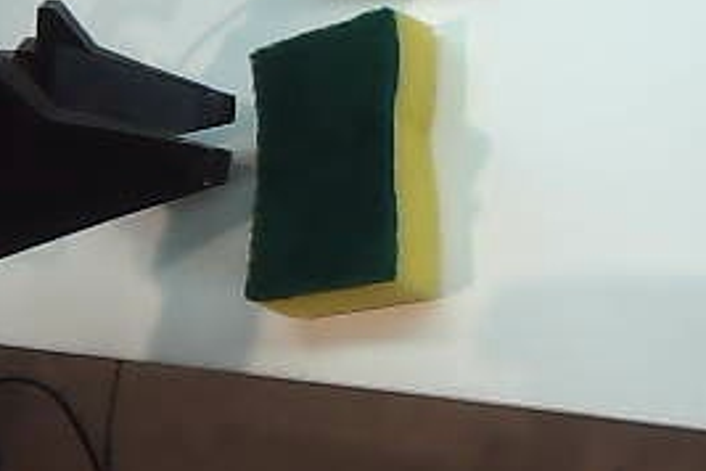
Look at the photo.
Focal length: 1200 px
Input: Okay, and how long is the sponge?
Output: around 4.2 in
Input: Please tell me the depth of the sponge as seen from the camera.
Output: around 16.8 in
